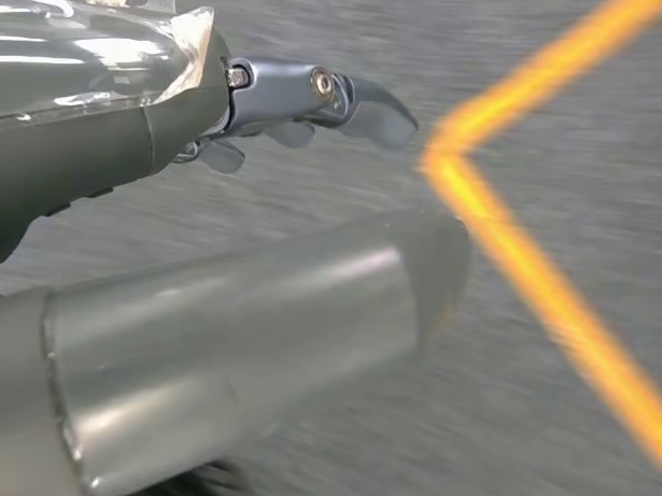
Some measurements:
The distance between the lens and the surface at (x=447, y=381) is 0.306 m.
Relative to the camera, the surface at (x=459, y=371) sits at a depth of 0.306 m.
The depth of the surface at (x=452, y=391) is 0.306 m.
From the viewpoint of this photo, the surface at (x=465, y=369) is 0.306 m away.
